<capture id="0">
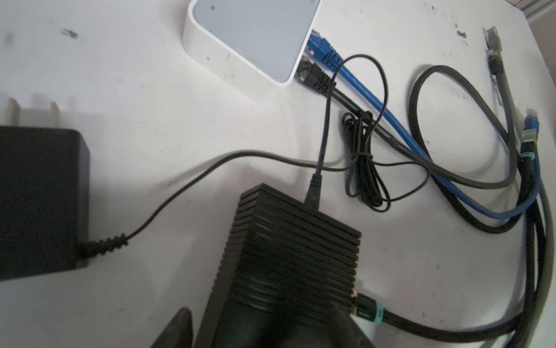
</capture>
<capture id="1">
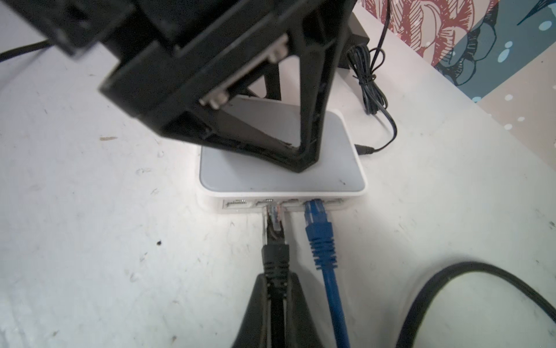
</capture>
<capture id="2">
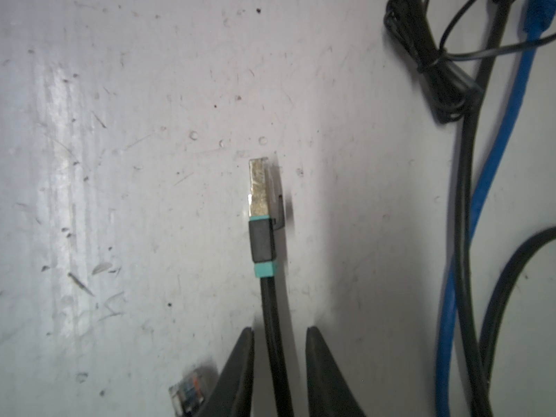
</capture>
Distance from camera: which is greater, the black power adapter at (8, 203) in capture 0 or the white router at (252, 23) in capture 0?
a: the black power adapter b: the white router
b
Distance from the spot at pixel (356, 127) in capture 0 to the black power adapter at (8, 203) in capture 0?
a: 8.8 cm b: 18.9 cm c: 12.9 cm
b
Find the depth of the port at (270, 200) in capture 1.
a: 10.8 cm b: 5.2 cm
a
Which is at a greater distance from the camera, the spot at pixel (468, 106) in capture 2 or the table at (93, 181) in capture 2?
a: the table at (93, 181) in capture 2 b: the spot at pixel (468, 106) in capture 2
b
